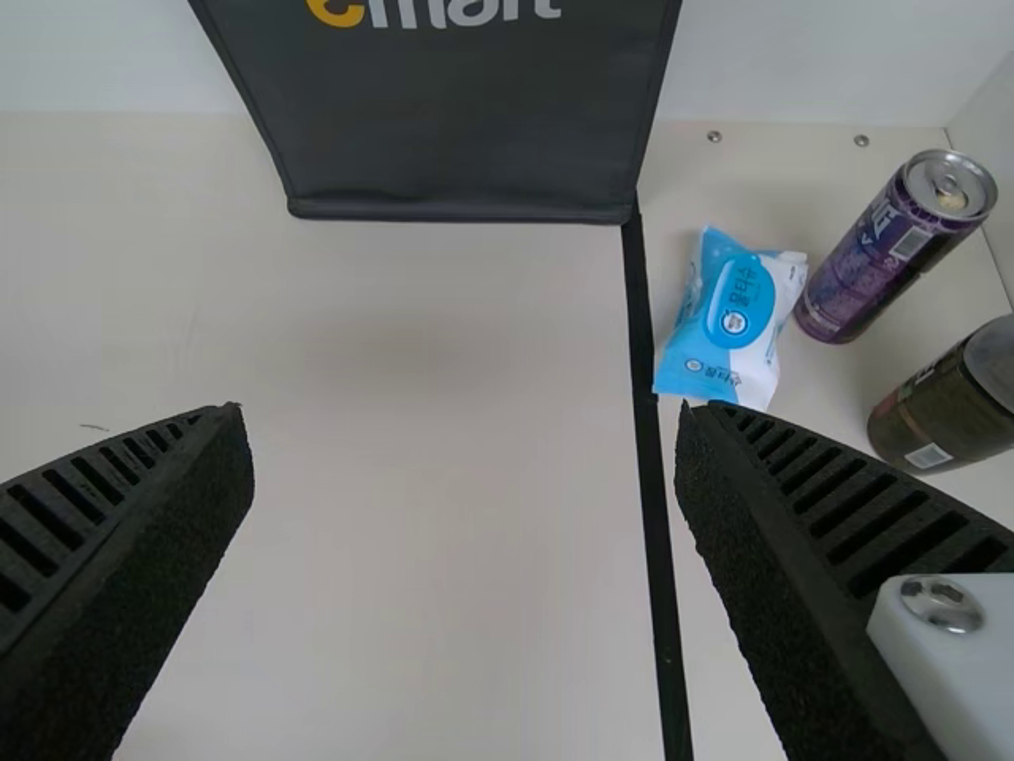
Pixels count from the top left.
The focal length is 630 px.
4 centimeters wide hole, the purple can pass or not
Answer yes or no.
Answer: No.
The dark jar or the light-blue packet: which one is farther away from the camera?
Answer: I'd go with the light-blue packet.
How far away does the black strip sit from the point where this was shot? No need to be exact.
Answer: Estimated at 45 centimeters.
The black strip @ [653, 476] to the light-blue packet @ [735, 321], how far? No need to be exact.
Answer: approx 13 centimeters
